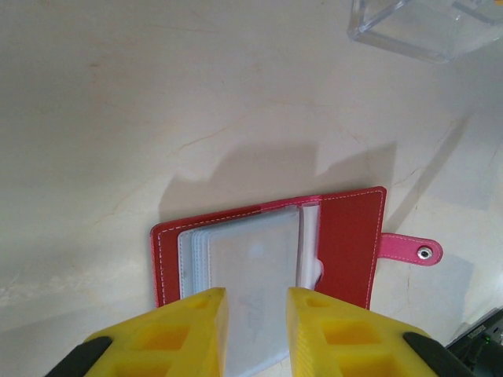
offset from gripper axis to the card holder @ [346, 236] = Right 6.1 cm, then down 4.6 cm.
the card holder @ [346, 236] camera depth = 20.6 cm.
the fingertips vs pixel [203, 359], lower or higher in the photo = Higher.
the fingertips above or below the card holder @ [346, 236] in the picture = Below.
